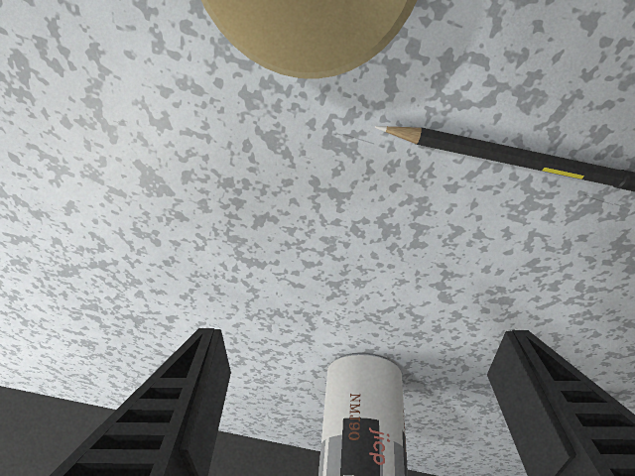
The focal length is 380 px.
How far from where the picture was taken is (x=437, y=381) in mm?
385

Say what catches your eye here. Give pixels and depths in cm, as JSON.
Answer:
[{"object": "pencil", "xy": [514, 156], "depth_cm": 19.5}, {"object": "can", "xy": [363, 418], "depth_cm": 31.3}]

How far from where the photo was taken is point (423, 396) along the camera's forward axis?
0.41m

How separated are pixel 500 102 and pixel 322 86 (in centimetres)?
8.9

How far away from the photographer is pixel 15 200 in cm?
26.9

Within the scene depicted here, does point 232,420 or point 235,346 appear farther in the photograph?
point 232,420

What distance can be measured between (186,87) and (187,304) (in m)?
0.20

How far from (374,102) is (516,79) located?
6.7cm

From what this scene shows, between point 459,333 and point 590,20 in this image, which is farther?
point 459,333

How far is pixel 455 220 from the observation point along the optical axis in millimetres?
240

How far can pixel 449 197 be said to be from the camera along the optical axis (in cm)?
22.9

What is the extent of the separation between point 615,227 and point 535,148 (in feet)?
0.28

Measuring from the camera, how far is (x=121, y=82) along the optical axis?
0.20 m

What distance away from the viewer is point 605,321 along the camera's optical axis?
29.3 cm

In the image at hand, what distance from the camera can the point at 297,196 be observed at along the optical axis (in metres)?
0.24

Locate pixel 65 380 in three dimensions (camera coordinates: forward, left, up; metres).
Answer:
(0.481, 0.322, -0.182)

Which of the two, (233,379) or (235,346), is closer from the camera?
(235,346)

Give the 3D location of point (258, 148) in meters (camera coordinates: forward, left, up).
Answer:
(0.219, 0.034, 0.052)
